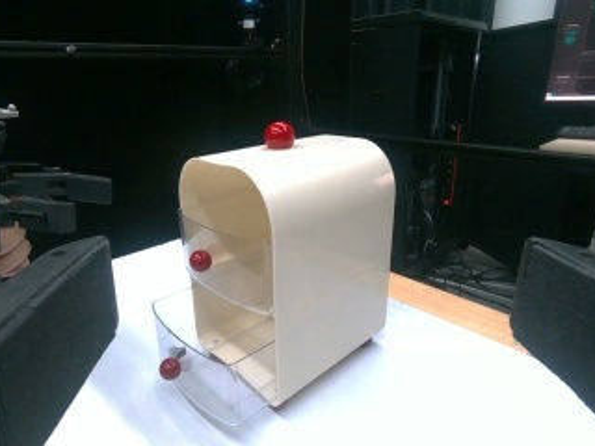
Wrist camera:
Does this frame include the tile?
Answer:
no
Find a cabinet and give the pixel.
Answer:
column 311, row 261
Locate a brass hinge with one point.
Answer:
not in frame
